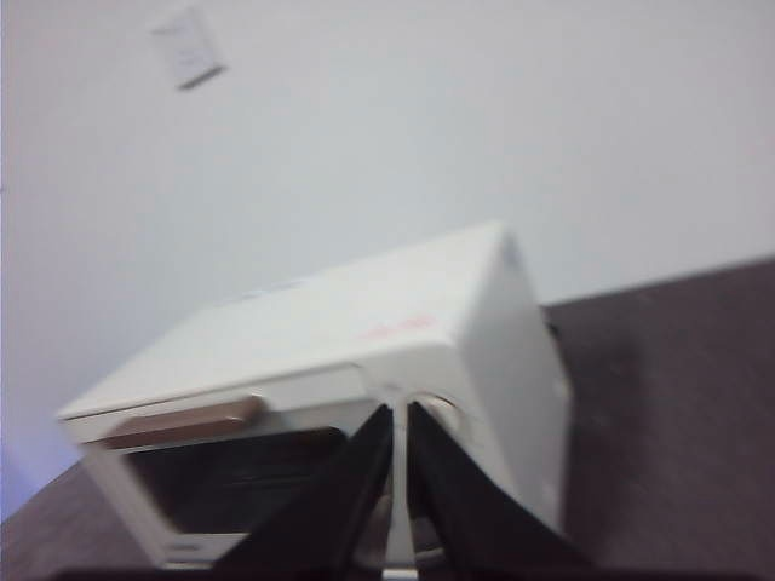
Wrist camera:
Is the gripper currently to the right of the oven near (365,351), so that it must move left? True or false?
true

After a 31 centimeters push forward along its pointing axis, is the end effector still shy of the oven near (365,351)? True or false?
false

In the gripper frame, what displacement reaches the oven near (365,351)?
1.9 centimeters to the left, then 7.7 centimeters down, then 17.8 centimeters forward

